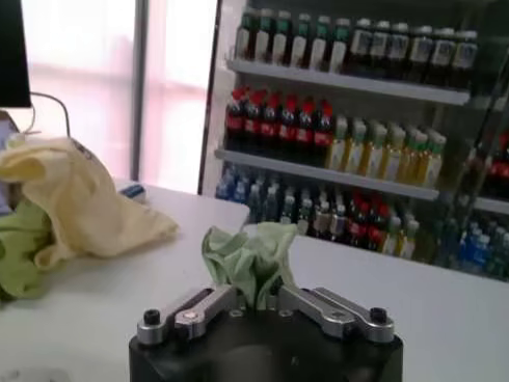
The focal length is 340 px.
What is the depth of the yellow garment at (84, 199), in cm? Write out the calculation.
True size ~ 17.5 cm
Endpoints: (56, 138), (112, 257)
Size in the image = sqrt((112 - 56)**2 + (257 - 138)**2) = 132 px
Depth = focal length * true size / size in the image = 340 * 17.5 / 132 = 45.1 cm
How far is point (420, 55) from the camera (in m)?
1.222
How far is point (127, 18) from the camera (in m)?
1.998
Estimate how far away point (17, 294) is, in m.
0.382
